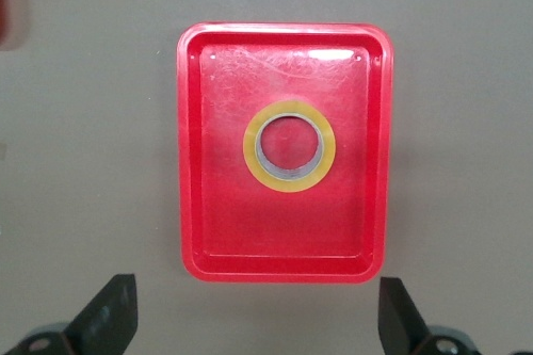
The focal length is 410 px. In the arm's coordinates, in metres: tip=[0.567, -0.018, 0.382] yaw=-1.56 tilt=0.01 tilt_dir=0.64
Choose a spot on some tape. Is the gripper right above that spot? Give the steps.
Tape: pixel (283, 180)
Spot straight below the gripper: (281, 152)
Error right in the image ≈ 0.003 m
Error up in the image ≈ -0.028 m
Image right, in the arm's axes = (cos(yaw), sin(yaw)) = (cos(-1.56), sin(-1.56)) = (0.011, -1.000)
Image up, in the arm's axes = (-sin(yaw), cos(yaw)) = (1.000, 0.011)
Move = error right · image right + error up · image up = 0.003 · (0.011, -1.000) + (-0.028) · (1.000, 0.011) = (-0.028, -0.003) m
Goal = tip + move = (0.567, -0.018) + (-0.028, -0.003) = (0.539, -0.021) m
Distance to move = √((-0.028)² + (-0.003)²) = 0.028 m
Lined up (within 0.02 m)? 0.028 ≥ 0.02, so no
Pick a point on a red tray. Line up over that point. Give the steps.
Red tray: pixel (283, 202)
Spot straight below the gripper: (281, 152)
Error right in the image ≈ 0.001 m
Error up in the image ≈ -0.069 m
Image right, in the arm's axes = (cos(yaw), sin(yaw)) = (cos(-1.56), sin(-1.56)) = (0.011, -1.000)
Image up, in the arm's axes = (-sin(yaw), cos(yaw)) = (1.000, 0.011)
Move = error right · image right + error up · image up = 0.001 · (0.011, -1.000) + (-0.069) · (1.000, 0.011) = (-0.069, -0.002) m
Goal = tip + move = (0.567, -0.018) + (-0.069, -0.002) = (0.498, -0.020) m
Distance to move = √((-0.069)² + (-0.002)²) = 0.069 m
Already lined up (within 0.02 m)? 0.069 ≥ 0.02, so no
